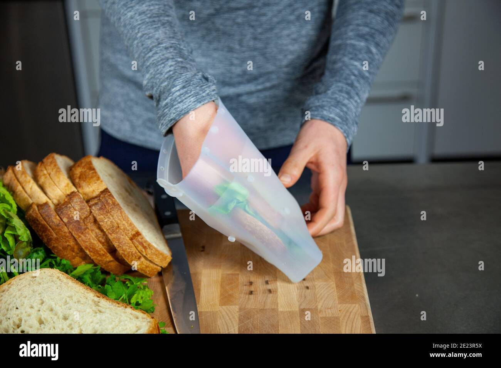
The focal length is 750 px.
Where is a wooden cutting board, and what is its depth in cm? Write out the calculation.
Pixel: (270, 286)
Endpoints: (150, 279), (367, 296)
Size in pixels = √((367 - 150)² + (296 - 279)²) = 218 px
Actual size ≈ 23.1 cm
Distance = focal length · actual size / size in pixels = 750 · 23.1 / 218 = 79.5 cm
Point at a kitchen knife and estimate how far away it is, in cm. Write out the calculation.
Pixel: (175, 266)
Endpoints: (158, 184), (188, 333)
Size in pixels = √((188 - 158)² + (333 - 184)²) = 152 px
Actual size ≈ 16.4 cm
Distance = focal length · actual size / size in pixels = 750 · 16.4 / 152 = 80.9 cm
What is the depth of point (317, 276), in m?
0.822
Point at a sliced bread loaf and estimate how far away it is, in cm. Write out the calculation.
Pixel: (76, 212)
Endpoints: (44, 158), (115, 273)
Size in pixels = √((115 - 44)² + (273 - 158)²) = 135 px
Actual size ≈ 14.6 cm
Distance = focal length · actual size / size in pixels = 750 · 14.6 / 135 = 81.1 cm
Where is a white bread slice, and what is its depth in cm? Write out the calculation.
Pixel: (123, 206)
Endpoints: (81, 158), (170, 261)
Size in pixels = √((170 - 81)² + (261 - 158)²) = 136 px
Actual size ≈ 15.0 cm
Distance = focal length · actual size / size in pixels = 750 · 15.0 / 136 = 82.7 cm
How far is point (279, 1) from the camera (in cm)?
94.8
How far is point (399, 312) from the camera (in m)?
0.779
